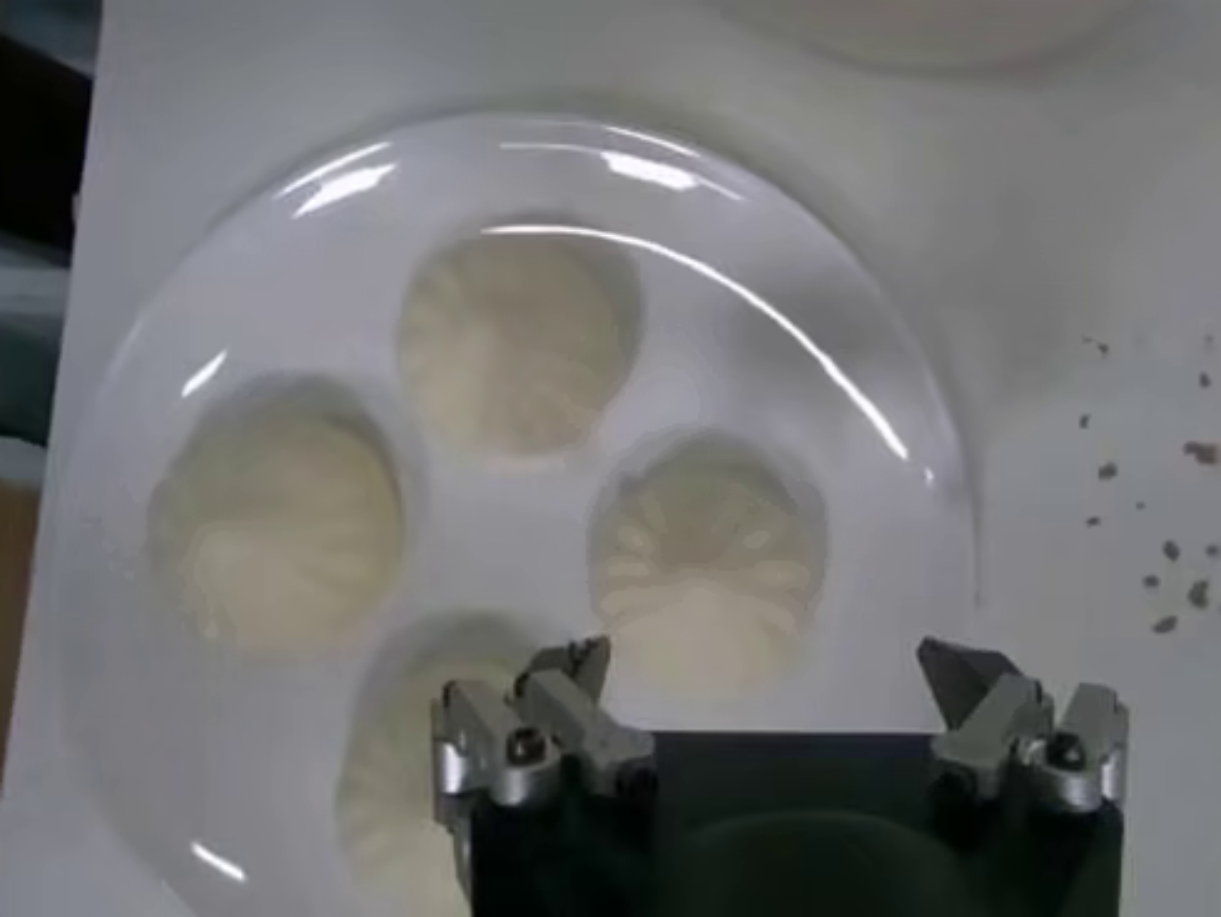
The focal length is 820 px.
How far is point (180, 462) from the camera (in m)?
0.292
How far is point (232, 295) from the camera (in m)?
0.292
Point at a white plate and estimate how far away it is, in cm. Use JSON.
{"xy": [778, 355], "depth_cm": 31.3}
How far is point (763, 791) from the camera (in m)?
0.144
